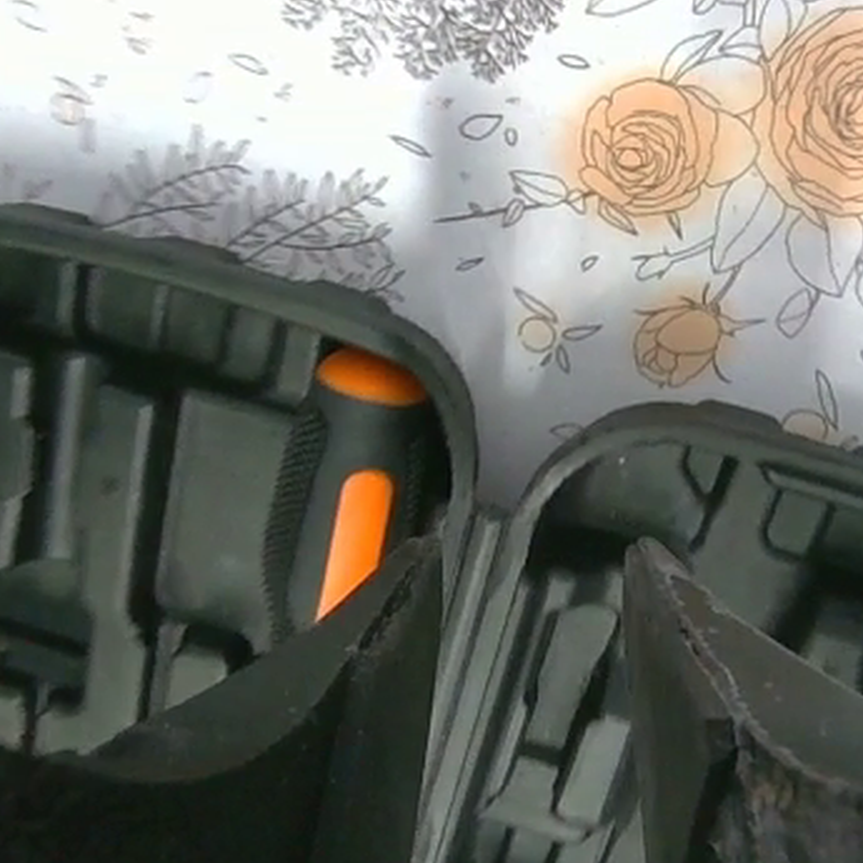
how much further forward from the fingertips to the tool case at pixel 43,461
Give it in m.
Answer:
Approx. 0.048 m
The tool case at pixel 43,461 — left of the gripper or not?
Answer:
Yes
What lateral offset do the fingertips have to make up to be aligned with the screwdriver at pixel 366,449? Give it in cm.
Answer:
Left by 3.1 cm
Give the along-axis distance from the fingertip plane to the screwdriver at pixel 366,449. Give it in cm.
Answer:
Approx. 3.6 cm
